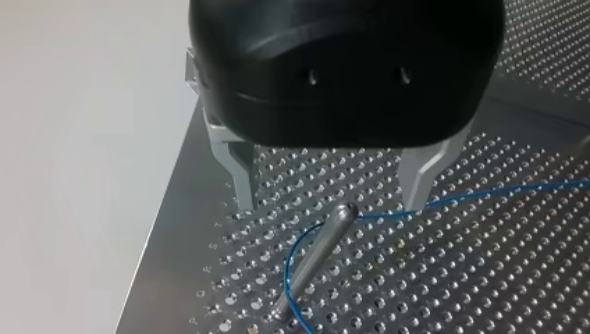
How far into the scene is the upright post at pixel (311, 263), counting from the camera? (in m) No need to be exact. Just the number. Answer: 0.25
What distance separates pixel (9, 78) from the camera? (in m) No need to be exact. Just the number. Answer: 0.40
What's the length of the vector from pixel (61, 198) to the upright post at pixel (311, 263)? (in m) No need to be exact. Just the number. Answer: 0.22
